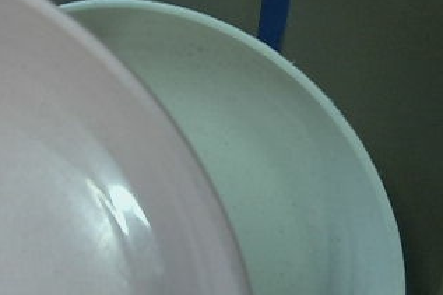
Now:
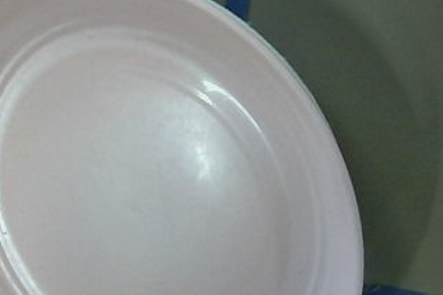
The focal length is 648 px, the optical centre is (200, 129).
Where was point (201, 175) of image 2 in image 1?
hidden
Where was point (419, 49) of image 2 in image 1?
out of view
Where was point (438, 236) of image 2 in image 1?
out of view
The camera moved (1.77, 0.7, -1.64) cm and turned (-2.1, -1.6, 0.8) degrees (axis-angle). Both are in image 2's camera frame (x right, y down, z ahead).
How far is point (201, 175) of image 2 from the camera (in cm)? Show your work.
Match in image 1: hidden, so can't triangulate
Estimated depth ~ 26.7 cm
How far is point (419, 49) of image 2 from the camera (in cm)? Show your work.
Match in image 1: out of view, so can't triangulate
Estimated depth ~ 23.4 cm
